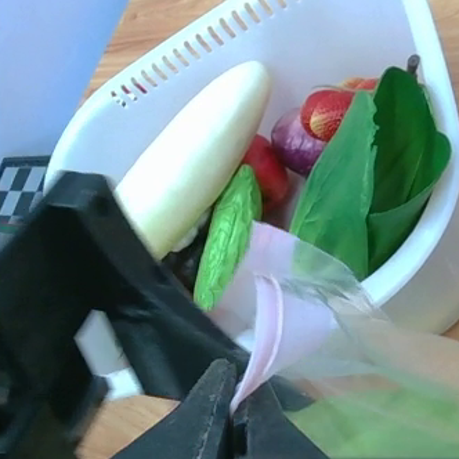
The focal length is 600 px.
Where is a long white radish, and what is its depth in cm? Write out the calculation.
Location: (170, 185)
Edges: (167, 124), (228, 178)
Size in the image = √((228 − 167)² + (178 − 124)²) = 81 px
Real size ≈ 6.5 cm
Distance = focal length × real size ÷ size in the image = 600 × 6.5 ÷ 81 = 48.1 cm
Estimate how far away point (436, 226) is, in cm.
28.9
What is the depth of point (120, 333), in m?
0.22
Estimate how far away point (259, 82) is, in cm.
46.1
